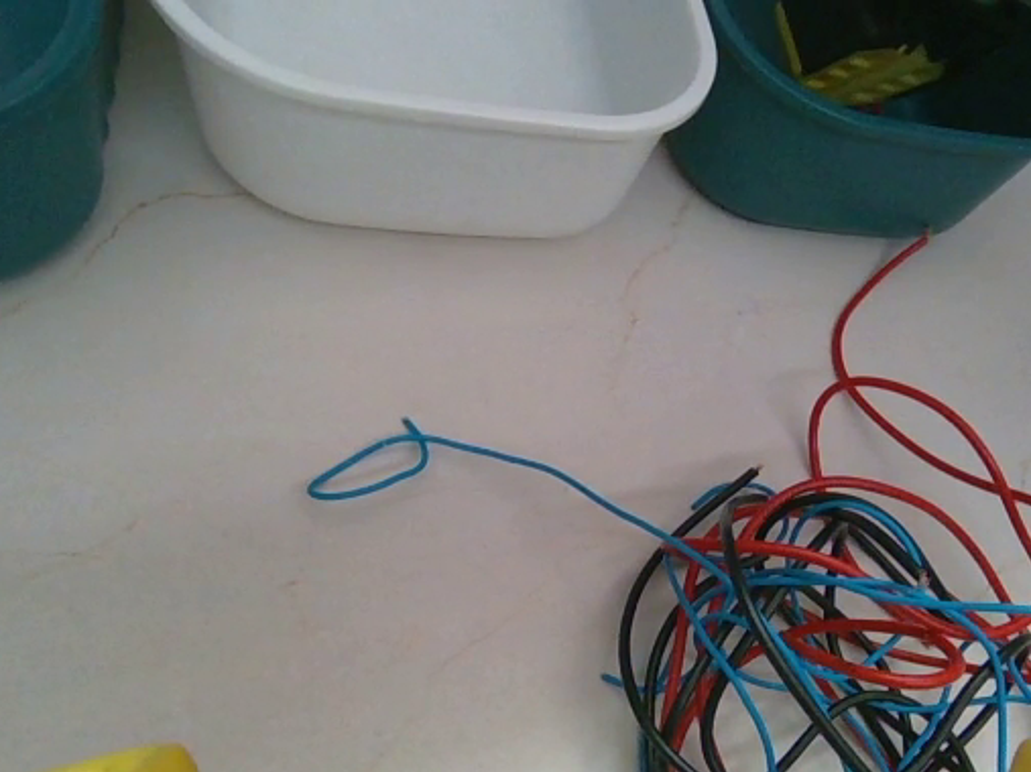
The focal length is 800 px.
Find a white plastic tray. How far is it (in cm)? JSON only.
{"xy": [446, 116], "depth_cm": 20.5}
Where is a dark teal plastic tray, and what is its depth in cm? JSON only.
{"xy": [783, 157], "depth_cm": 27.7}
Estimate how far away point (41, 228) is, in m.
0.204
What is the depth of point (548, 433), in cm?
24.9
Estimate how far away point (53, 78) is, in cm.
17.2
